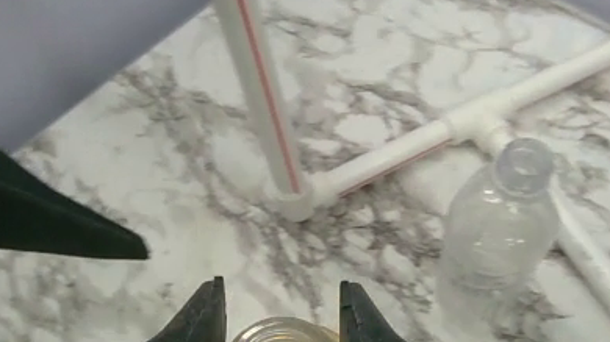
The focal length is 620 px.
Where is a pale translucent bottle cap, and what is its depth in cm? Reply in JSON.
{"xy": [524, 166], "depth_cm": 31.3}
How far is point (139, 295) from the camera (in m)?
0.54
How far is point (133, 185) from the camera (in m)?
0.60
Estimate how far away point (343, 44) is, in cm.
65.7
